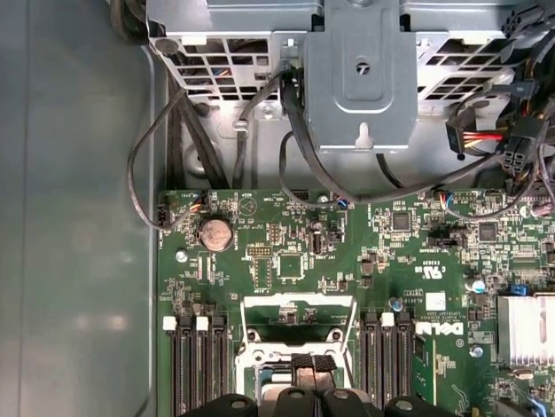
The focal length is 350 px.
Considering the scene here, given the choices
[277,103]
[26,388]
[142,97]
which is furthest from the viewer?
[277,103]

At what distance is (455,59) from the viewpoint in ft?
0.605

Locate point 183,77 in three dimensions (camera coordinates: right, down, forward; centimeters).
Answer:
(-5.5, -7.7, 20.6)

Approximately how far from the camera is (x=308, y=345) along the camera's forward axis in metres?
0.217

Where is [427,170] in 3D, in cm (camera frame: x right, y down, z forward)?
(10.7, -2.7, 24.9)

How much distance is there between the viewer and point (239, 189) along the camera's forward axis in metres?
0.235

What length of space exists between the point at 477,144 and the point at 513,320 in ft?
0.392

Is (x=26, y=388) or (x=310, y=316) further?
(x=310, y=316)

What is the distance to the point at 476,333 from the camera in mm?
229

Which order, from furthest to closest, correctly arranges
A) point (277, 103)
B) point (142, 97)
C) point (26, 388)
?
point (277, 103)
point (142, 97)
point (26, 388)

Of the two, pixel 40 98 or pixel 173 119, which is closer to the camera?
pixel 40 98

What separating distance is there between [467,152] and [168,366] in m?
0.237

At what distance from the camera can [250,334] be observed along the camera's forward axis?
230mm

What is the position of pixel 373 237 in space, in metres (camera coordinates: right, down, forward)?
(0.064, 0.019, 0.233)

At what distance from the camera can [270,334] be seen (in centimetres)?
23.0

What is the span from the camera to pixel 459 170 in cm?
22.0

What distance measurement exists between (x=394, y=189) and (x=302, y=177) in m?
0.066

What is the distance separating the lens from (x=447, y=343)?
9.01 inches

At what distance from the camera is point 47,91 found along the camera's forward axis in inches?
5.03

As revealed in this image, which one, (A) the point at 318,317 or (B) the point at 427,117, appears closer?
(A) the point at 318,317

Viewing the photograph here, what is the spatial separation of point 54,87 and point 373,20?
135 mm

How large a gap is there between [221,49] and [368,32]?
0.071 m
